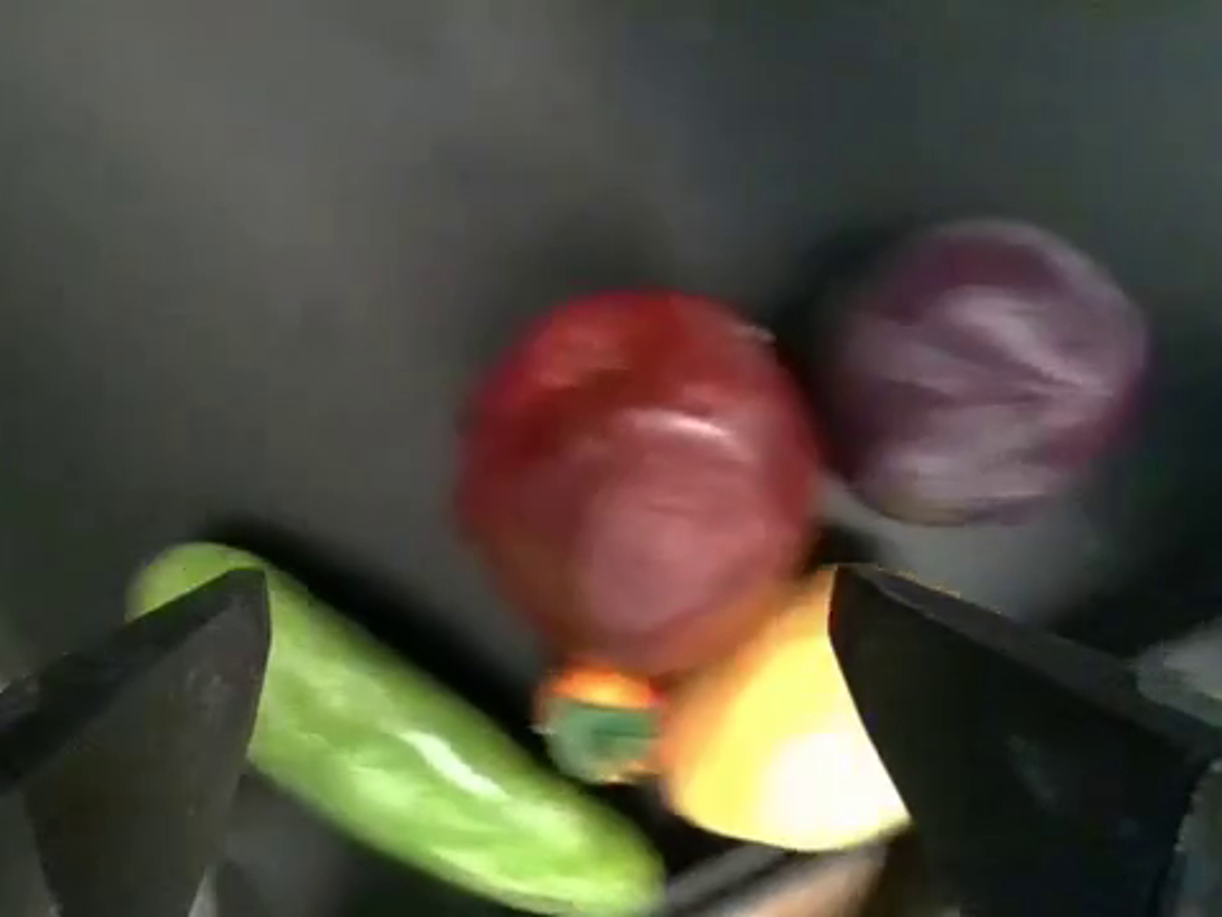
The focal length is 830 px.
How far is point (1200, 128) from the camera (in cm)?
19.7
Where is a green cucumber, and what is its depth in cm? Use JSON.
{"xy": [372, 742], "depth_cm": 22.2}
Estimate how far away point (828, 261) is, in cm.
21.3
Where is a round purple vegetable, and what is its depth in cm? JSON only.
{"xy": [994, 342], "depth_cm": 17.0}
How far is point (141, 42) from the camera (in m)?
0.213
